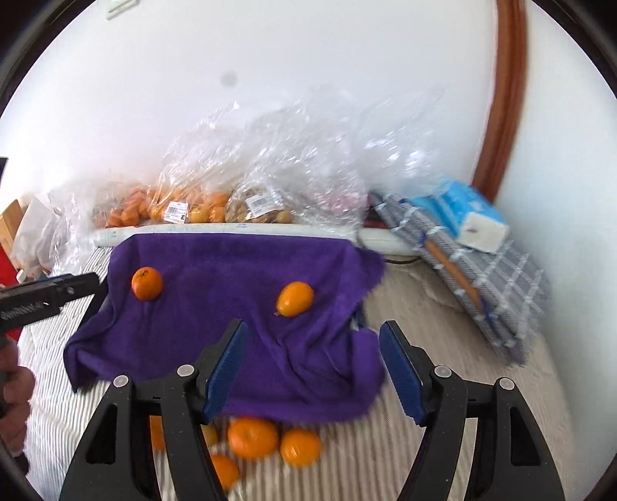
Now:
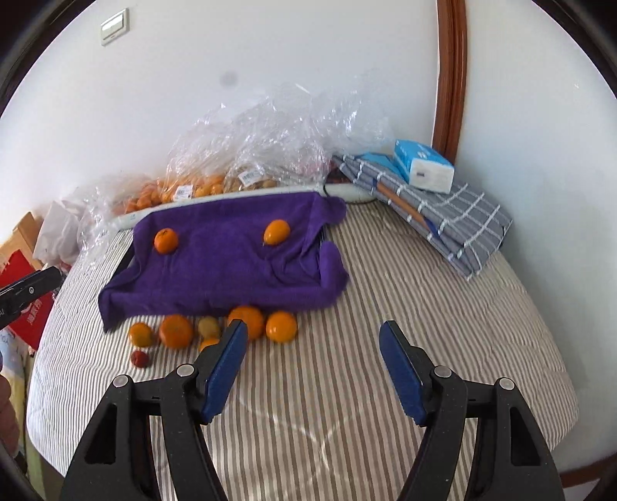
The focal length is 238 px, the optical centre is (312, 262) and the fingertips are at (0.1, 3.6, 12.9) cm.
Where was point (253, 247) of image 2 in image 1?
[262, 315]
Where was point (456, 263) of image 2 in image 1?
[501, 350]
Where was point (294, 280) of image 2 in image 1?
[317, 377]
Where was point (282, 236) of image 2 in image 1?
[303, 305]
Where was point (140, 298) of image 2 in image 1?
[113, 364]
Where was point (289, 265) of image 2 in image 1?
[311, 353]
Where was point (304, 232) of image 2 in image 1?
[331, 301]
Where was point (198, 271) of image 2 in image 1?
[185, 337]
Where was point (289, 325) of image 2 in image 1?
[309, 445]
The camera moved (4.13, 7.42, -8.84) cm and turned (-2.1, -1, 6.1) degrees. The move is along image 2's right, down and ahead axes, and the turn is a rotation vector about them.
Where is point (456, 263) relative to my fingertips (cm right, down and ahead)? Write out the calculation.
In image 1: (501, 350)
Lens distortion: too large to triangulate
Estimated depth ≈ 29.4 cm
Right of the camera ≈ 20.3 cm
Down from the camera ≈ 0.1 cm
Offset = (right, down, depth) - fingertips = (20.3, 0.1, 29.4) - (0.1, 3.6, 12.9) = (20.2, -3.5, 16.5) cm
Is that point where the fingertips would close? no
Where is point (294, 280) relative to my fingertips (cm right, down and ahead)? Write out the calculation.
In image 1: (317, 377)
Lens distortion: too large to triangulate
Estimated depth ≈ 28.9 cm
Right of the camera = (x - centre x) · depth / focal length = (294 - 312) · 28.9 / 238 = -2.2 cm
Down from the camera = (y - centre y) · depth / focal length = (280 - 262) · 28.9 / 238 = 2.2 cm
Offset = (right, down, depth) - fingertips = (-2.2, 2.2, 28.9) - (0.1, 3.6, 12.9) = (-2.3, -1.4, 16.0) cm
Is that point where the fingertips would close? no
